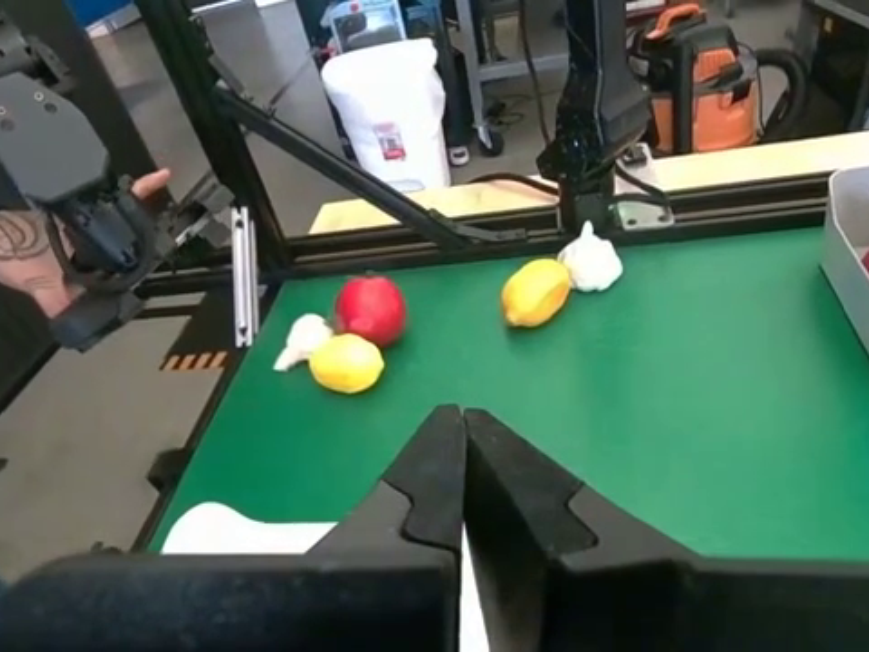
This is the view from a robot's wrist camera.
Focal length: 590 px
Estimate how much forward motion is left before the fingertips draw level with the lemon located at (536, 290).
40.8 cm

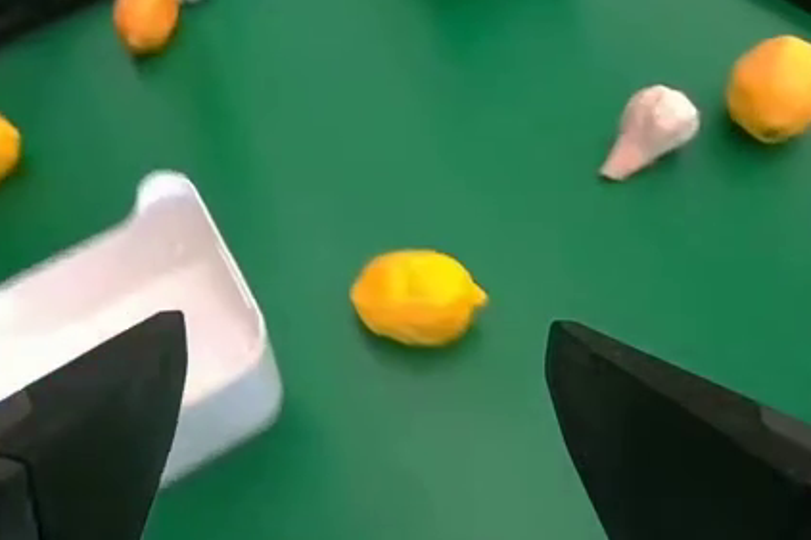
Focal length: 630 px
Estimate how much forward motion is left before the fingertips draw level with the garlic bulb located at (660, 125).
27.0 cm

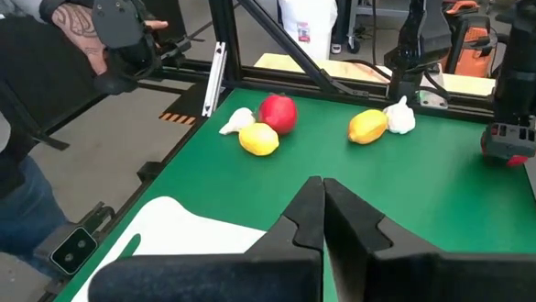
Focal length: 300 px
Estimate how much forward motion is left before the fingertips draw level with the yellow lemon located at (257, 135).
35.0 cm

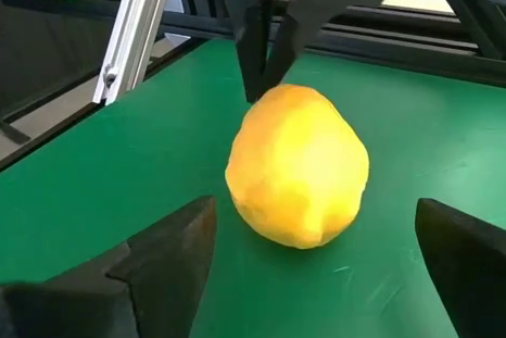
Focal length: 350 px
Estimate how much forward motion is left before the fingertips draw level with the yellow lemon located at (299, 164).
0.7 cm

